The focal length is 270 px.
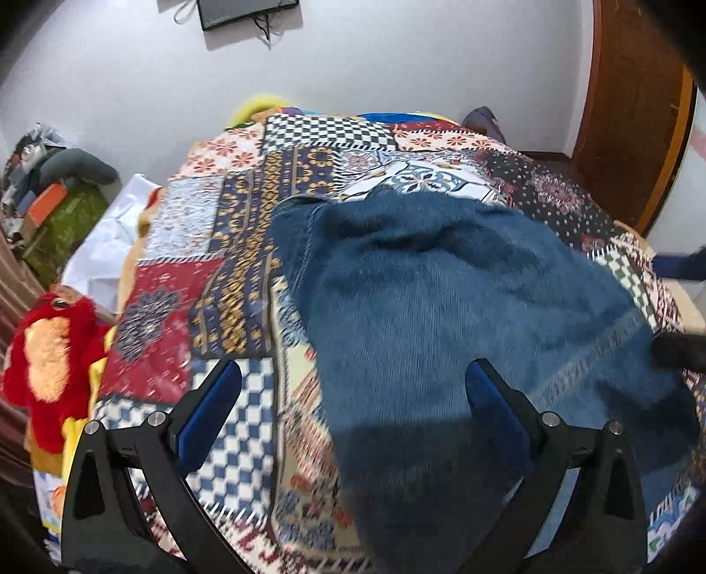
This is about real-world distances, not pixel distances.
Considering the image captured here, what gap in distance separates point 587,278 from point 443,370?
0.106m

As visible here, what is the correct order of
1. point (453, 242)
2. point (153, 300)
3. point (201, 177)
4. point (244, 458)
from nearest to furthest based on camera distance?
point (453, 242) → point (244, 458) → point (153, 300) → point (201, 177)

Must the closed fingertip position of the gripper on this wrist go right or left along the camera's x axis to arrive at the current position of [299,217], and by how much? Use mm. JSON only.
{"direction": "left", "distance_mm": 37}

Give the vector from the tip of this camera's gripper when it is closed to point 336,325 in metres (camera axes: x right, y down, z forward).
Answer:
(-0.009, -0.014, 0.008)

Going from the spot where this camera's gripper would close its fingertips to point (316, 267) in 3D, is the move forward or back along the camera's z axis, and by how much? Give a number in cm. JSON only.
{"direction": "forward", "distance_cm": 2.7}

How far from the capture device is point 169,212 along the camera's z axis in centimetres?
34.2

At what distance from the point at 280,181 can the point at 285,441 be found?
1.094ft

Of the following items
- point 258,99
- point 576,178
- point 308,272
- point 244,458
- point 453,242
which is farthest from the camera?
point 576,178

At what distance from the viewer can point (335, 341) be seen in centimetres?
13.5

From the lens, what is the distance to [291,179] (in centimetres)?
36.8

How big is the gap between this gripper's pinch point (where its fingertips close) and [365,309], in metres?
0.023

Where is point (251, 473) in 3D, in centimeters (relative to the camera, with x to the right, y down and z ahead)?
(-8.7, 15.9, 17.6)

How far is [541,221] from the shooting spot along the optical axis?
28.0 centimetres

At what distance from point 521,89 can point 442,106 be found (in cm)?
59.8

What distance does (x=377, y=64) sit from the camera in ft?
3.089

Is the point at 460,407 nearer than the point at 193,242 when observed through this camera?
Yes

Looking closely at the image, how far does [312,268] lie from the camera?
0.160 meters

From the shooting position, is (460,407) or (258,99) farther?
(258,99)

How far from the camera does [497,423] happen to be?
0.074m

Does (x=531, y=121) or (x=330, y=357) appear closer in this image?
(x=330, y=357)

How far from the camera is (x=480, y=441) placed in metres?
0.089

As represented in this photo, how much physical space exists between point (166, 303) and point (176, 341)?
0.082 meters

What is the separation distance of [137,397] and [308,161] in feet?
1.268

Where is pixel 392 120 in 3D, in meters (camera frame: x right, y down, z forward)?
(0.083, -0.358, 0.516)

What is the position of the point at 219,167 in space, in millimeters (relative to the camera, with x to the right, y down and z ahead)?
(-234, -202, 397)

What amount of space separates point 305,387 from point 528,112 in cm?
193.8

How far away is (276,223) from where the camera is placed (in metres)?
0.195
